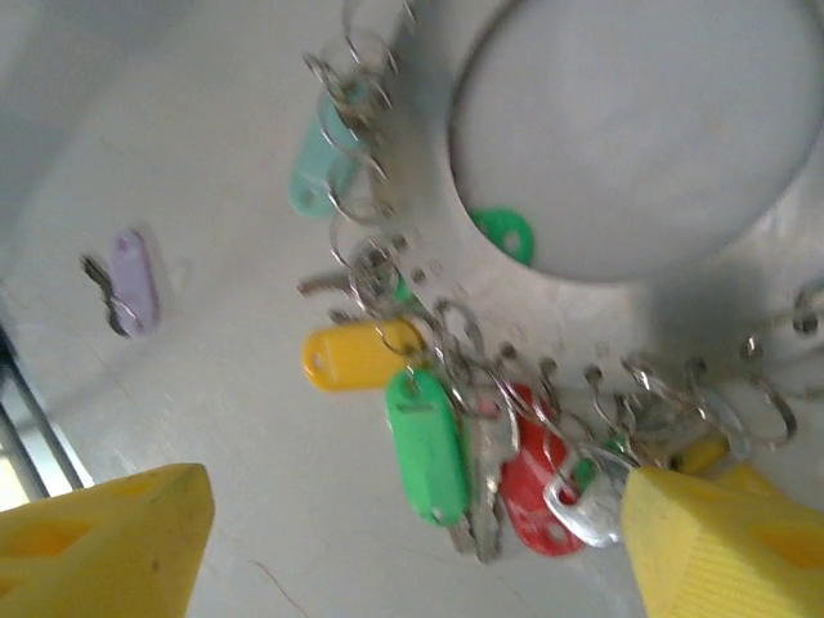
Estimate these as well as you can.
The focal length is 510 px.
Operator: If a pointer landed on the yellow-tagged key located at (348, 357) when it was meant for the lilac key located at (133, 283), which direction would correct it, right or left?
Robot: left
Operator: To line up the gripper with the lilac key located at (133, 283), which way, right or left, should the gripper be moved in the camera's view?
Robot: left
